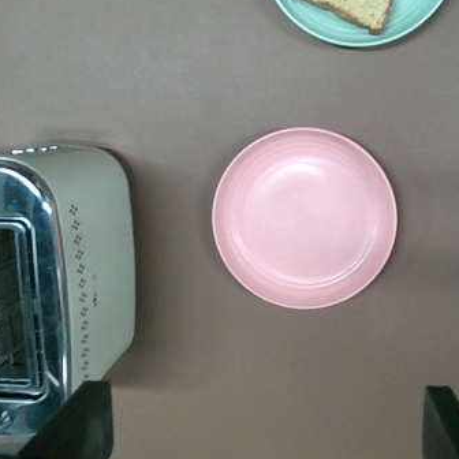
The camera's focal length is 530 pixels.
the pink plate at x=305, y=215 compared to the toaster at x=34, y=219, nearer: the toaster
object width the pink plate at x=305, y=215: 20cm
